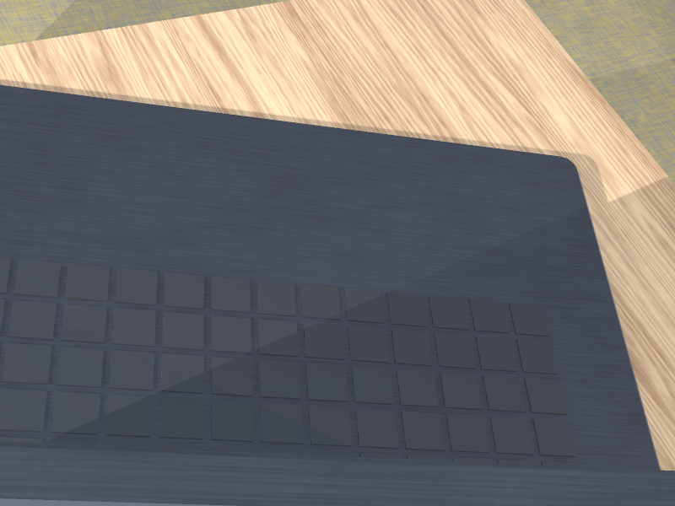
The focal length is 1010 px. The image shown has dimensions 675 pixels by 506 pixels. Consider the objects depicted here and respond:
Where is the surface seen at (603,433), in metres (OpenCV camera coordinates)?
(0.111, 0.075, 0.421)

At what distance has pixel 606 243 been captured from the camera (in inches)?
19.86

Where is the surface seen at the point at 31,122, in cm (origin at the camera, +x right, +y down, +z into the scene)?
(-13.3, -5.7, 44.0)

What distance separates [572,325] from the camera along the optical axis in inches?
17.77

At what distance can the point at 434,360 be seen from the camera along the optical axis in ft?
1.38

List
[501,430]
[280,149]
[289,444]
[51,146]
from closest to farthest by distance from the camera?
1. [289,444]
2. [501,430]
3. [51,146]
4. [280,149]

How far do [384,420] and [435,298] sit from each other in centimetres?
6.7

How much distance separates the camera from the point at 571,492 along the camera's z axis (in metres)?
0.16

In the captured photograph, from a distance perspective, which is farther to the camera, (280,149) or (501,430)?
(280,149)

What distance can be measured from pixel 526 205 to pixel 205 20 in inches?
7.51

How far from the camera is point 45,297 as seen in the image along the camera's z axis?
39.1cm

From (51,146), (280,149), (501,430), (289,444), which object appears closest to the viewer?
(289,444)

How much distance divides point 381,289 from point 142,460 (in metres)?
0.29

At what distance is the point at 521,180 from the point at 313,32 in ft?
0.46

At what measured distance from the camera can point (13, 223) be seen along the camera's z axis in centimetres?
40.7

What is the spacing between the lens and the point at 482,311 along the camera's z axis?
0.44 m

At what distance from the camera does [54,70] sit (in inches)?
18.78

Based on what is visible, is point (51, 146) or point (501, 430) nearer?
point (501, 430)

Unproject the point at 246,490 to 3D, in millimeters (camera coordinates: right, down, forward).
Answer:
(-13, 35, 148)

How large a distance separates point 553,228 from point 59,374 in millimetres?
241

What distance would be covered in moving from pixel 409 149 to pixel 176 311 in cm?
15.1

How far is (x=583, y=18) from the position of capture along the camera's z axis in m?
2.13
